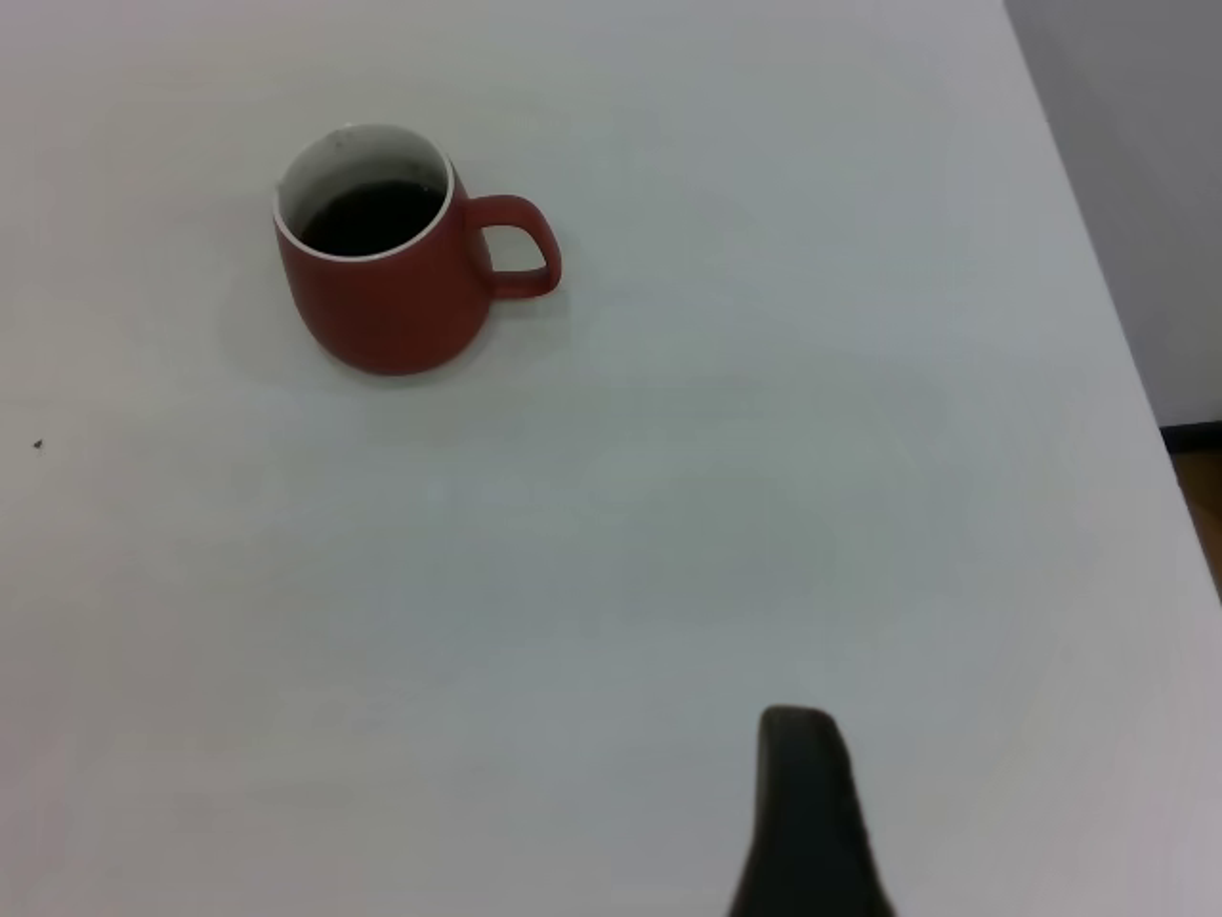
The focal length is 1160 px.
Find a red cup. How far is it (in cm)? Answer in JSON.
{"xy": [401, 310], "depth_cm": 51.2}
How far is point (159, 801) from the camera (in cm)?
46.4
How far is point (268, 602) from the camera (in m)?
0.50
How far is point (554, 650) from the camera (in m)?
0.49
